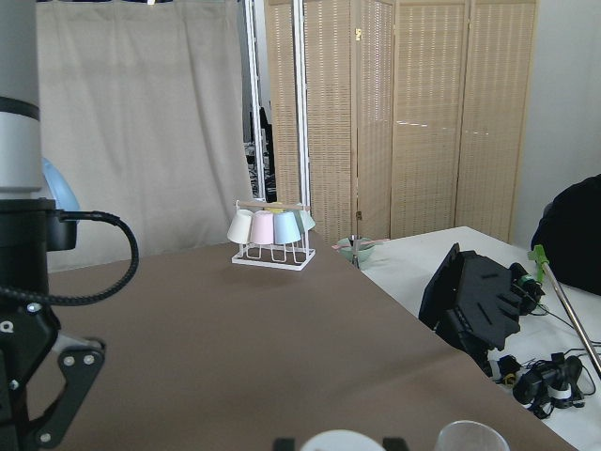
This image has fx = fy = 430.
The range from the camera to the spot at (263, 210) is 127 centimetres.
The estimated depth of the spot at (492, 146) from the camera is 241 centimetres.
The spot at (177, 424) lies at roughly 71 centimetres from the camera.
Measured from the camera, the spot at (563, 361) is 80 centimetres away.
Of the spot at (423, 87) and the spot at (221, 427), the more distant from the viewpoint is the spot at (423, 87).
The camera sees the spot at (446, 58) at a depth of 221 centimetres.
